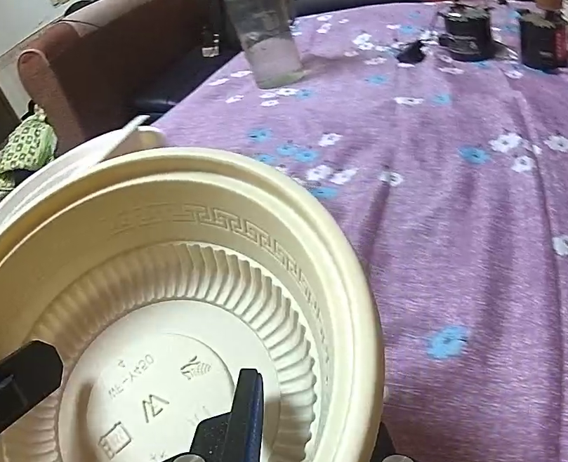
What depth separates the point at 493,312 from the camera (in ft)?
0.686

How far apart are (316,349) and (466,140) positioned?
27.9 centimetres

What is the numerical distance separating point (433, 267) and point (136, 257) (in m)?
0.171

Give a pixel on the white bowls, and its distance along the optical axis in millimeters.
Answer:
(66, 163), 299 millimeters

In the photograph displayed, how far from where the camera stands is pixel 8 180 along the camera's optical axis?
173.4cm

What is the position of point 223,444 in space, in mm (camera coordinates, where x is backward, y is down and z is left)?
(-85, 46, 13)

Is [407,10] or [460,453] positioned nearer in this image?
[460,453]

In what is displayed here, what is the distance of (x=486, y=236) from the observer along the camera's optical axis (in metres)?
0.250

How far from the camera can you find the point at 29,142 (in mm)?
1681

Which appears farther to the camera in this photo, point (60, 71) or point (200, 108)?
point (60, 71)

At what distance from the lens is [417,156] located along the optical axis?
334 mm

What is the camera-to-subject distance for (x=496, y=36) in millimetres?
484

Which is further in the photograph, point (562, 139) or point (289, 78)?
point (289, 78)

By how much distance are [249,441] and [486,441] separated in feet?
0.433

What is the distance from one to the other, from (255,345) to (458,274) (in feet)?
0.489

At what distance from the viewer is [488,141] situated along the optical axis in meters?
0.324

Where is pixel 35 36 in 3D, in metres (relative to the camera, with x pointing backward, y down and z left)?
(-2.387, -1.369, 1.682)

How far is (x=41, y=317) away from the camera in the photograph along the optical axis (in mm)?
145
